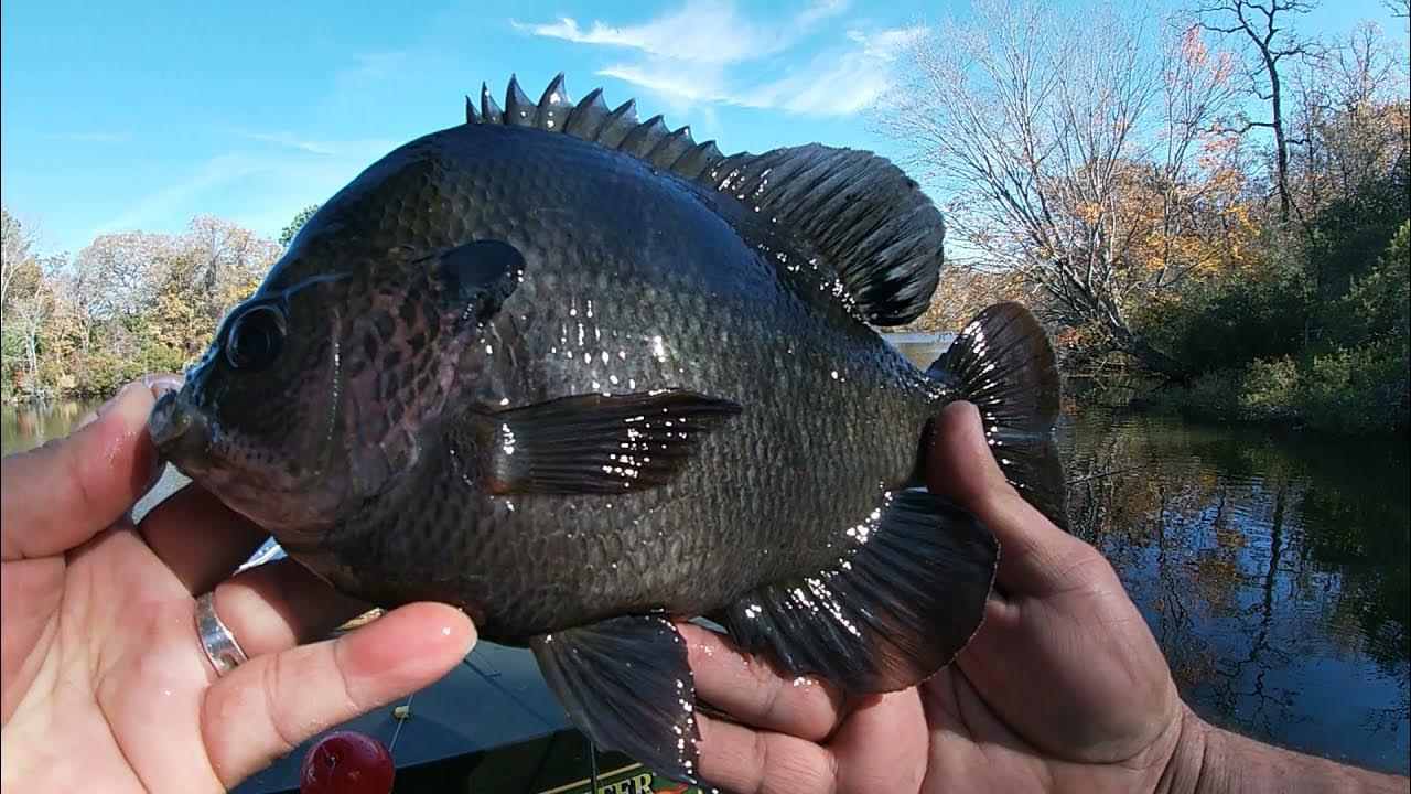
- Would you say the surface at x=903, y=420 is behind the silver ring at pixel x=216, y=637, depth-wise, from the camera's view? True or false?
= True.
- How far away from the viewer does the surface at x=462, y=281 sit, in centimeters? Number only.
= 20.7
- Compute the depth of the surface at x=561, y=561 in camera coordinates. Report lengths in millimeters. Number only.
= 210
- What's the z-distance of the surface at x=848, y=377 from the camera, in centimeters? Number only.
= 26.3
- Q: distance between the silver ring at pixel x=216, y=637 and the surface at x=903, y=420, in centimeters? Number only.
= 18.8
